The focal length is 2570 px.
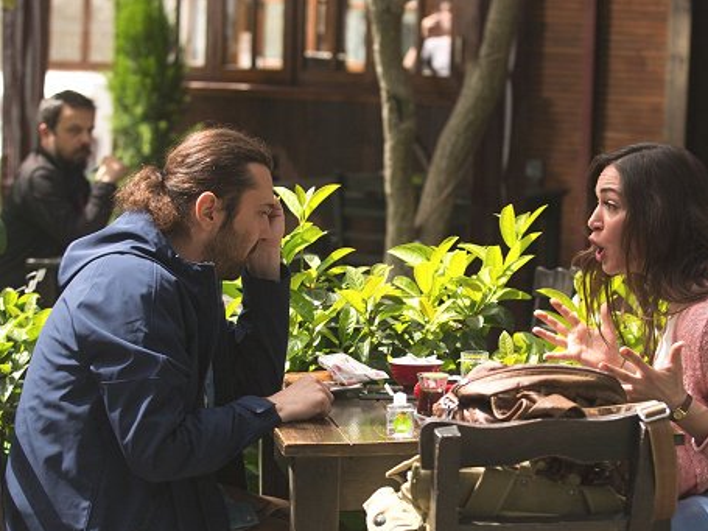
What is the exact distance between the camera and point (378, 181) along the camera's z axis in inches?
578

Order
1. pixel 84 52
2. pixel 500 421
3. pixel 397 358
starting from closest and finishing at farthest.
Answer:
pixel 500 421 < pixel 397 358 < pixel 84 52

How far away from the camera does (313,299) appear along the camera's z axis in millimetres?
6800

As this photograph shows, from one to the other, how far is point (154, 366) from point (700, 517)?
3.99 feet

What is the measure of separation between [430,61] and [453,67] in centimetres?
23

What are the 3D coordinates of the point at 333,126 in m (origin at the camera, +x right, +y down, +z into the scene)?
(-0.12, -0.81, 15.14)

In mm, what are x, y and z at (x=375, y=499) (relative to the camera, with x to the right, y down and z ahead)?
(42, 455, 5008)

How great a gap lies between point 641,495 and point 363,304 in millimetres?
2067

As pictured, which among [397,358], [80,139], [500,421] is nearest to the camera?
[500,421]

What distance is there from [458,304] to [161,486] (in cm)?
170

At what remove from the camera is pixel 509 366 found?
505 centimetres

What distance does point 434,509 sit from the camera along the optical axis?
4.57 meters

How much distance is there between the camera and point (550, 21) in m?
14.9

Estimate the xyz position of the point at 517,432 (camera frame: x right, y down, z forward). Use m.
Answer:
(0.29, 0.29, 4.53)

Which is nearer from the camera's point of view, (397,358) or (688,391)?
(688,391)

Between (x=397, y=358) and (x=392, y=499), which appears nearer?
(x=392, y=499)

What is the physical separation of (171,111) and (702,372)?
10.0 m

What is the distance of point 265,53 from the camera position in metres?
15.8

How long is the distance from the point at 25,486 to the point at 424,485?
1.02 metres

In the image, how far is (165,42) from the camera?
14908 millimetres

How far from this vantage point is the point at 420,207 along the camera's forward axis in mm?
10511

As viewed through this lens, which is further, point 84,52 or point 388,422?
point 84,52

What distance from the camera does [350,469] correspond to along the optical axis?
5408mm
